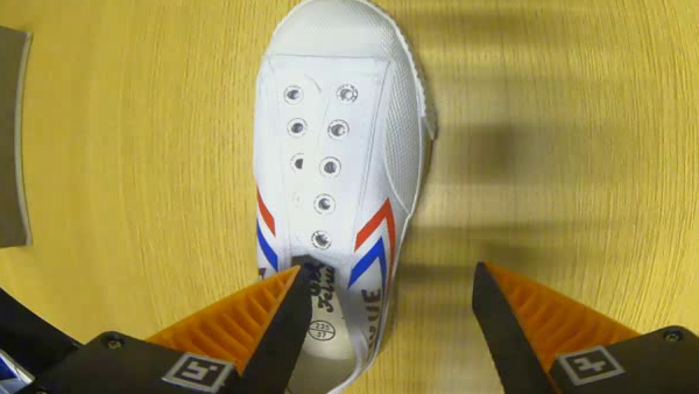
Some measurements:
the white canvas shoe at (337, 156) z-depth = 168 mm
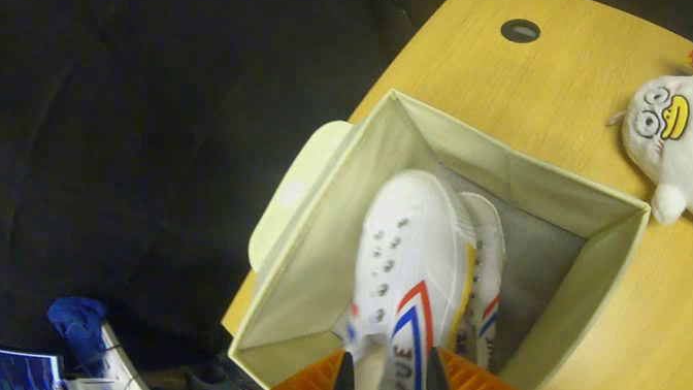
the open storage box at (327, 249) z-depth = 280 mm
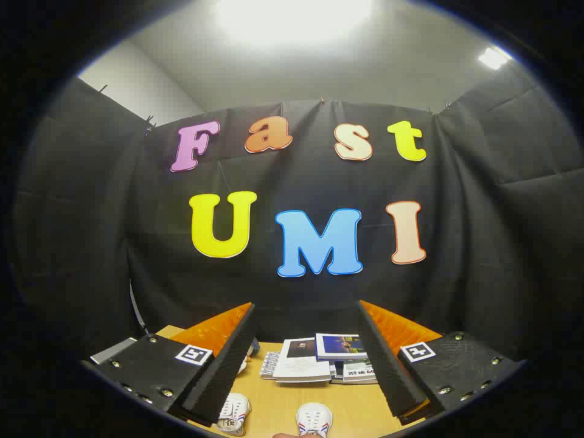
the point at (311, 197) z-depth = 823 mm
